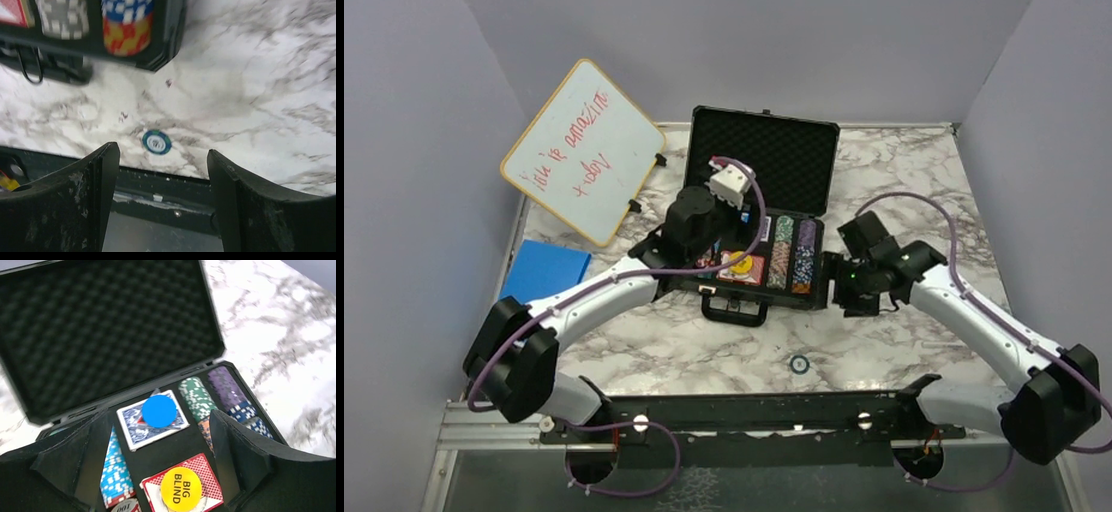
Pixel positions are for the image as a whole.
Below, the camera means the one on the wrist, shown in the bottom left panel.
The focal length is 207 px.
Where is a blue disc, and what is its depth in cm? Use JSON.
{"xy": [159, 411], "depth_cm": 29.3}
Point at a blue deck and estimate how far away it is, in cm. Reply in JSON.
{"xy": [137, 430], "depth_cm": 29.6}
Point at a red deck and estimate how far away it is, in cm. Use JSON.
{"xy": [210, 470], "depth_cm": 27.1}
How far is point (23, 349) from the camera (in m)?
0.30
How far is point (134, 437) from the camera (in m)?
0.29
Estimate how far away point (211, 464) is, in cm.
28.0
